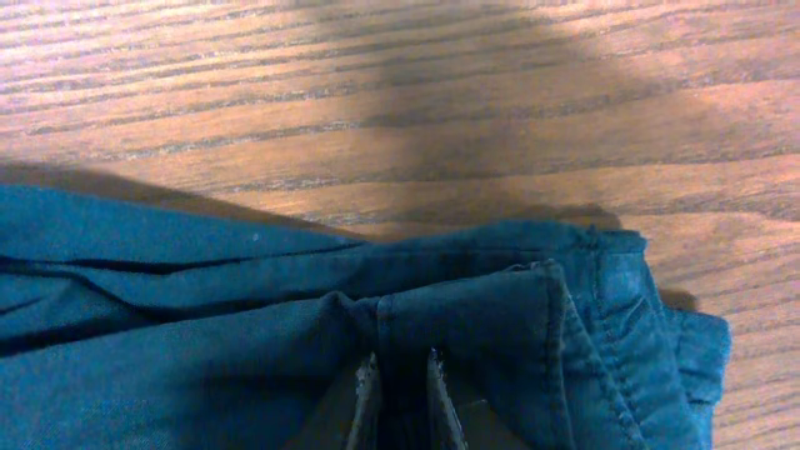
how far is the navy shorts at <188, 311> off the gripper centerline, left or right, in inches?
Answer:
left 2.3 in
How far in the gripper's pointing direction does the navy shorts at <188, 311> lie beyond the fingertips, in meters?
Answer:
approx. 0.018 m
